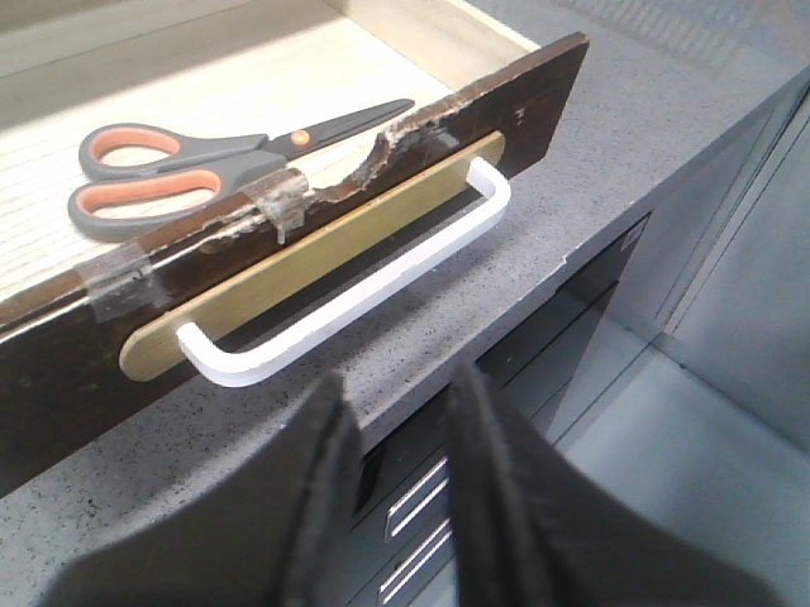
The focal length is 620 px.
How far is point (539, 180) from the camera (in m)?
0.51
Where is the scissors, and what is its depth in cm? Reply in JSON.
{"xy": [215, 165], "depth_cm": 30.9}
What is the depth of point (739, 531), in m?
1.13
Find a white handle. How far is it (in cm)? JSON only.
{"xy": [229, 369], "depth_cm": 21.1}
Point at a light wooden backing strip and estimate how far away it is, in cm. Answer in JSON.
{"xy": [237, 300], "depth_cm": 23.1}
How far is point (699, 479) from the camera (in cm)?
118.4
